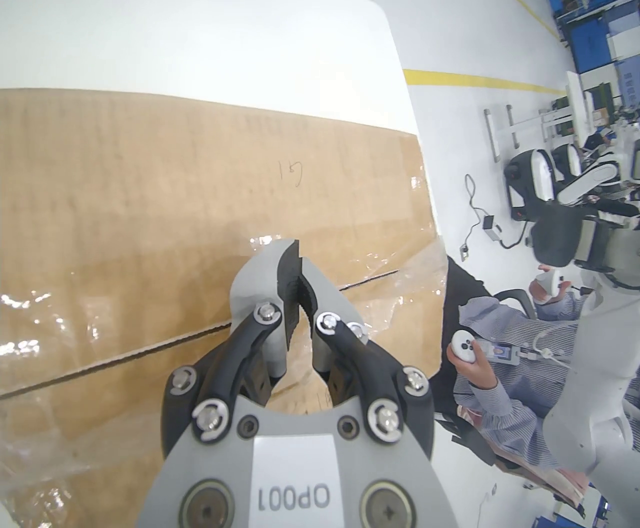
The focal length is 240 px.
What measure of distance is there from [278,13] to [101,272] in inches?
17.07

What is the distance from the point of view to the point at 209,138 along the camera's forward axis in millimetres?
125

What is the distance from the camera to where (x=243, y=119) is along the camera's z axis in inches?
5.29

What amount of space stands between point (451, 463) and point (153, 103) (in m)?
2.80

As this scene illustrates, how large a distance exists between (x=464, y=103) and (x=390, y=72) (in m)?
2.09

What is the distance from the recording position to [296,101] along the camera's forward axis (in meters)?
0.35

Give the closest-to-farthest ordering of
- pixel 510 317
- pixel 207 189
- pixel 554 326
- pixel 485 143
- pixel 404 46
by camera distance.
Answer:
pixel 207 189, pixel 554 326, pixel 510 317, pixel 404 46, pixel 485 143

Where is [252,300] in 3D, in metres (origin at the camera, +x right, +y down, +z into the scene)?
(-0.019, 0.015, 0.089)

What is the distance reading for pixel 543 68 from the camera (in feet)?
11.55

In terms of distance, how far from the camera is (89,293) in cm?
9.6

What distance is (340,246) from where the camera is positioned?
0.17 meters

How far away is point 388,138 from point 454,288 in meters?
0.72

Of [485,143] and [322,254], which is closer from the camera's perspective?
[322,254]

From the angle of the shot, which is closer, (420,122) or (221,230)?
(221,230)

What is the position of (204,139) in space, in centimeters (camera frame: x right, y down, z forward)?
(-5.2, -6.4, 12.4)

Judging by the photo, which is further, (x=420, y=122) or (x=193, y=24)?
(x=420, y=122)

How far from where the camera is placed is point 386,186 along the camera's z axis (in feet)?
0.64

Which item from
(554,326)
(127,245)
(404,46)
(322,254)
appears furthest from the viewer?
(404,46)

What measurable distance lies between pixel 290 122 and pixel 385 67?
1.477 ft

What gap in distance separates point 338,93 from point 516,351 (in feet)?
2.62

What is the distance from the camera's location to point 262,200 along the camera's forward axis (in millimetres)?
139

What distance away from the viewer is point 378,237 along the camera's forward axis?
18.6 cm

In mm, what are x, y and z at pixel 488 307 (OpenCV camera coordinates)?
(595, 152, 749)
